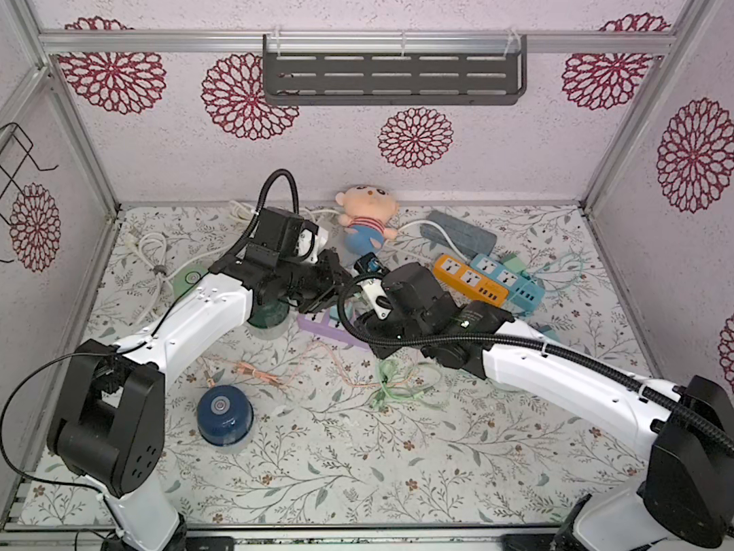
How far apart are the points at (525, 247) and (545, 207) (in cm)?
15.7
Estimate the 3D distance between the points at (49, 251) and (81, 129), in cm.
27.0
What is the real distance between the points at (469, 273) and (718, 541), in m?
0.667
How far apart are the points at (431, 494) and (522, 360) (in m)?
0.397
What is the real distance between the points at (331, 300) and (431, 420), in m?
0.312
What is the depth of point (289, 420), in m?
0.906
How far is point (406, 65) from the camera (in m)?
0.950
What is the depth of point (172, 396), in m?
0.929
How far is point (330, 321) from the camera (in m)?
0.996
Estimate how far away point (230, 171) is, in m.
1.212
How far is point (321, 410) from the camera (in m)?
0.913
